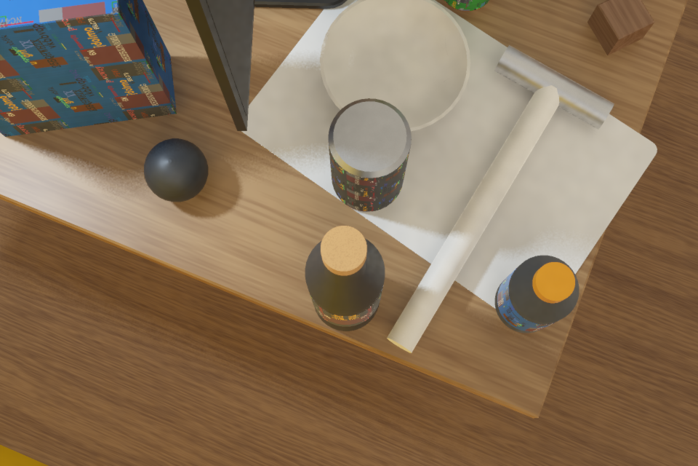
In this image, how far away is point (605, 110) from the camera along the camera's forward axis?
0.804 m

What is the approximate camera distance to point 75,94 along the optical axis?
75.6 centimetres

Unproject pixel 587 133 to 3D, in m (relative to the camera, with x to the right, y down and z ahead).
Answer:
(0.223, -0.092, 0.827)

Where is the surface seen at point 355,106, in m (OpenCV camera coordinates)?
(0.005, -0.100, 0.704)

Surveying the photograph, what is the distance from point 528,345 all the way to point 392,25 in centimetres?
32.3

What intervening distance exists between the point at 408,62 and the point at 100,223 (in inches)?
12.72

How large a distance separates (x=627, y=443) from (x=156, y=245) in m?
0.872

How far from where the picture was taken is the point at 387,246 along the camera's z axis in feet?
2.646

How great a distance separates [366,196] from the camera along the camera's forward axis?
0.752 metres

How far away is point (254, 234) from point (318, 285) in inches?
7.28

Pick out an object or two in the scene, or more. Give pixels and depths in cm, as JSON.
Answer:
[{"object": "can", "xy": [368, 153], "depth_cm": 69.6}, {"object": "hammer", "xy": [497, 181], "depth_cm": 79.1}]

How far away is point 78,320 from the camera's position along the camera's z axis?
1401 mm

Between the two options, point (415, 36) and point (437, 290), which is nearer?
point (437, 290)

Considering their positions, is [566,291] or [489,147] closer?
[566,291]

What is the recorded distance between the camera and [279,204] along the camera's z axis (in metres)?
0.815

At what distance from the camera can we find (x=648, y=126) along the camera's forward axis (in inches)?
57.62

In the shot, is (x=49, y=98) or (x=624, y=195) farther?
(x=624, y=195)

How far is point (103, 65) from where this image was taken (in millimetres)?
708
